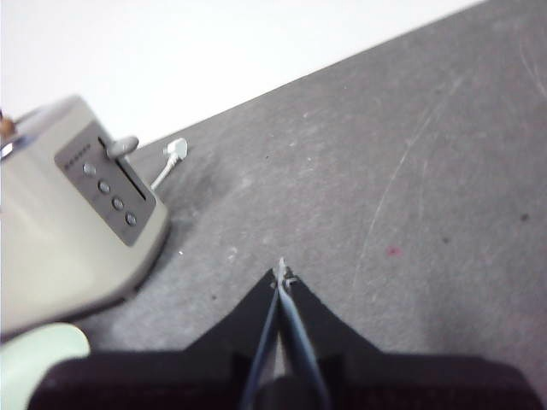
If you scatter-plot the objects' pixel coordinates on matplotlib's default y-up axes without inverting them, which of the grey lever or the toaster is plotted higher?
The toaster
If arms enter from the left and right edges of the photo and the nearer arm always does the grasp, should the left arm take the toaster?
Yes
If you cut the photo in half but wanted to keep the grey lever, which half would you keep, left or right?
Left
